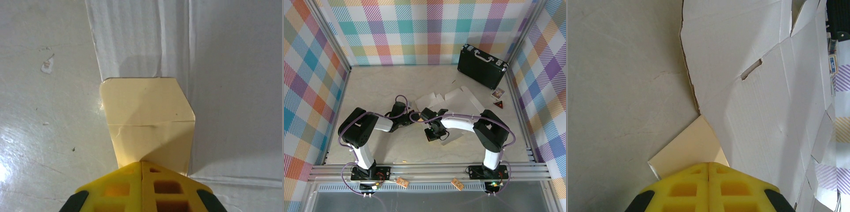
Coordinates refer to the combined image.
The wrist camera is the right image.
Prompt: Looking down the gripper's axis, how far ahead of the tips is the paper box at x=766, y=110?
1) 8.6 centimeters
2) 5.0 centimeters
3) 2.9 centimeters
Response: 1

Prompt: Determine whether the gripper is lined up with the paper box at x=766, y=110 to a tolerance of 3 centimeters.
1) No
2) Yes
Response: 1

